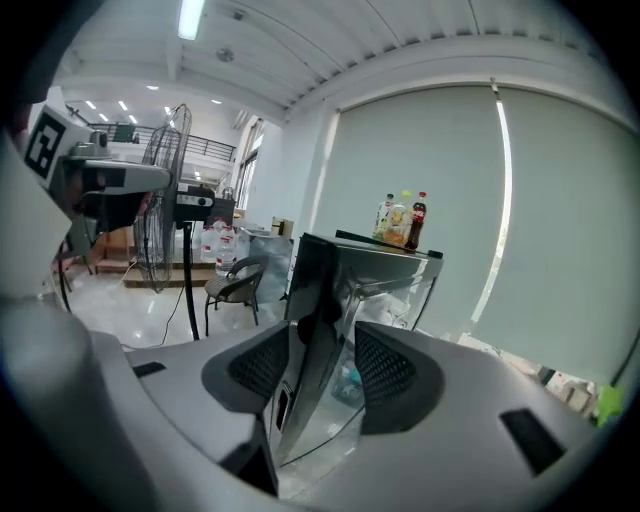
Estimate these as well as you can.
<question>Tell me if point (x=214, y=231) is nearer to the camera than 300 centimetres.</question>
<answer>Yes.</answer>
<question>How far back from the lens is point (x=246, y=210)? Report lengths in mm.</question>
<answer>3408 millimetres.</answer>
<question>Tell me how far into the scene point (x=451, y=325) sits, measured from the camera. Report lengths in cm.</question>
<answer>80.6 centimetres.</answer>
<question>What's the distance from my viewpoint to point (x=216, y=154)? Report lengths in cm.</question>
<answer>492.9 centimetres.</answer>
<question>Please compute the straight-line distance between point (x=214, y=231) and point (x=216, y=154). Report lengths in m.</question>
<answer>5.602 metres.</answer>
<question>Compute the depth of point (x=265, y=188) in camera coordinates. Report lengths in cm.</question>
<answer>258.3 centimetres.</answer>
